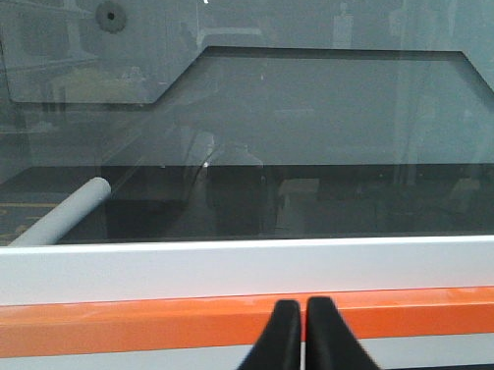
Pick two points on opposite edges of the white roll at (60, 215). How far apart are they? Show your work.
True size: about 3.1 cm
Opposite edges: (54, 208), (70, 228)
Size in the image = sqrt((70 - 54)^2 + (228 - 208)^2) = 26 px
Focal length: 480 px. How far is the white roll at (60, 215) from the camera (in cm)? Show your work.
Distance = focal length * true size / size in the image = 480 * 3.1 / 26 = 57.2 cm
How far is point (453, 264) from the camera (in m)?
0.33
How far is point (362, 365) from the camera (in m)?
0.09
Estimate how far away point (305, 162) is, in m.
1.03
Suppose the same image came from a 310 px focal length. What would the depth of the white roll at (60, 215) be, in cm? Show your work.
Distance = focal length * true size / size in the image = 310 * 3.1 / 26 = 37.0 cm
